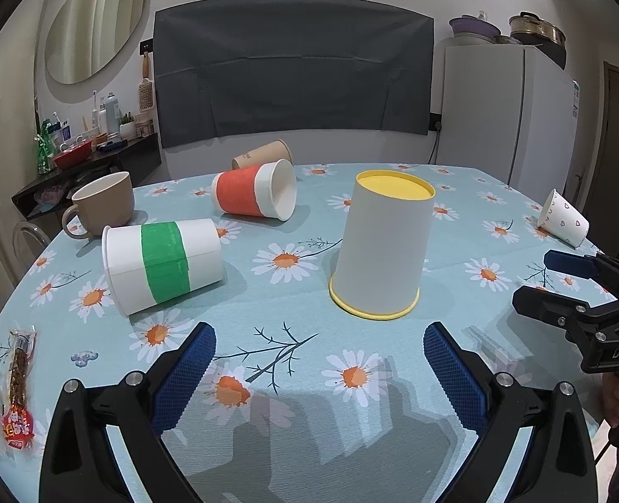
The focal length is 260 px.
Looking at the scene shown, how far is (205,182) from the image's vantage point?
44.0 centimetres

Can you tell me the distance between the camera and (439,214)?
1.090 ft

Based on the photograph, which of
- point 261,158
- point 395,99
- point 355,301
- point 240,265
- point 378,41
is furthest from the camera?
point 395,99

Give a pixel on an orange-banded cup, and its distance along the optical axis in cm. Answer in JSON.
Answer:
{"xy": [256, 195], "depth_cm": 27.1}

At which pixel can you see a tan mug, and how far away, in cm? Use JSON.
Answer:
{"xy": [102, 203], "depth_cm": 25.4}

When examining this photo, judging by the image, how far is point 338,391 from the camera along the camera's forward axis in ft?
0.442

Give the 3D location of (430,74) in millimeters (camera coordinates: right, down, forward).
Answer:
(537, -803, 874)

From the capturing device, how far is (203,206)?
1.143ft

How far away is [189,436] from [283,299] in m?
0.124

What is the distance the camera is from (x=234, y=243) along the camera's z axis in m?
0.267

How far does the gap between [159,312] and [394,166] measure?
1.731 feet

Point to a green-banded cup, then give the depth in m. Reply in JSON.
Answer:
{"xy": [163, 264], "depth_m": 0.160}

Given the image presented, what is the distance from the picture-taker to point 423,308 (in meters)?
0.188

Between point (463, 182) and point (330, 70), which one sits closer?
point (463, 182)

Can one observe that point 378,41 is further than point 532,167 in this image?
Yes

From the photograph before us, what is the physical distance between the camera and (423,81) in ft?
2.918

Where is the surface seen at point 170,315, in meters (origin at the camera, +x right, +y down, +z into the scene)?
(-0.110, 0.050, 0.179)

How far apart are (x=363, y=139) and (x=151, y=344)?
1069 mm

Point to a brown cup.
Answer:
[262,159]

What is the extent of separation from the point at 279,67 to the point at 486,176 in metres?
0.797

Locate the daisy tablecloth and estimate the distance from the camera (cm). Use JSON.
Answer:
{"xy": [277, 399], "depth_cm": 13.0}

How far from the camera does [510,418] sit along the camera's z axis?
41 mm
